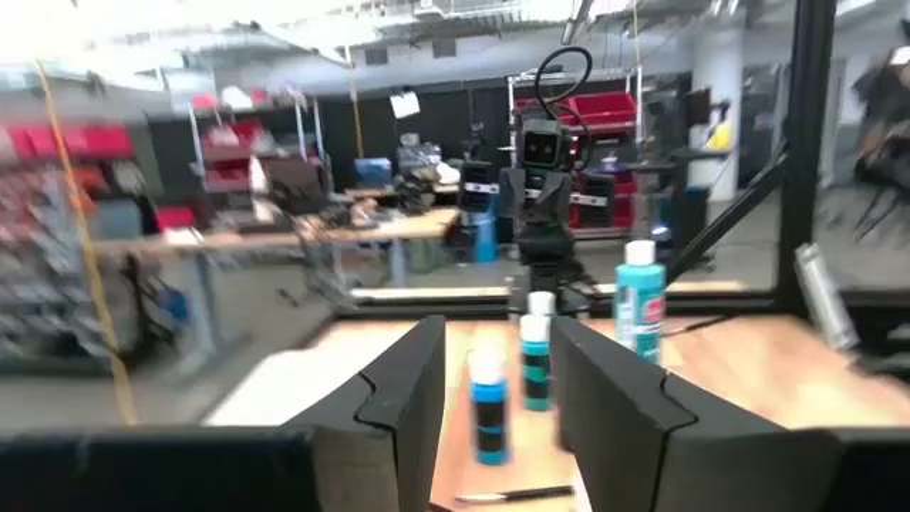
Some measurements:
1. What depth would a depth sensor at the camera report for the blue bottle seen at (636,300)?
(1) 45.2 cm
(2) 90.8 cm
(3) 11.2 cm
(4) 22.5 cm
(1)
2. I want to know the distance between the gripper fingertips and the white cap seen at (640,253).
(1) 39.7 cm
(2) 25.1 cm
(1)
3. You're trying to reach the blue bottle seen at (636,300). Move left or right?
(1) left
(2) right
(2)
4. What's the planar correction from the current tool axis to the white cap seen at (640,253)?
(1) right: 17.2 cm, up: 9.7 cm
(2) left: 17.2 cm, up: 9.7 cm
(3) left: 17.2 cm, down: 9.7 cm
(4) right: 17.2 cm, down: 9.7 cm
(4)
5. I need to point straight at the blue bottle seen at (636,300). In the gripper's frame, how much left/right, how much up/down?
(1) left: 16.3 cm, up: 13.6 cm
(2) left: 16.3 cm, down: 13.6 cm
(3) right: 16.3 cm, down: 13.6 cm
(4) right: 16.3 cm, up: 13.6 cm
(3)
